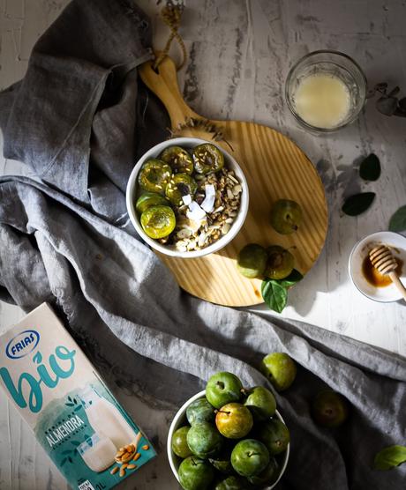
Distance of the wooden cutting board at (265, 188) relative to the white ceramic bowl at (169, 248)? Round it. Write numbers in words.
Thirteen centimetres.
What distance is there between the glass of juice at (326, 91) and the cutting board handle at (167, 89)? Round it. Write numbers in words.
Seventeen centimetres.
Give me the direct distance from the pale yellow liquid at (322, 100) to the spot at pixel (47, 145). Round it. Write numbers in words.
Thirty centimetres.
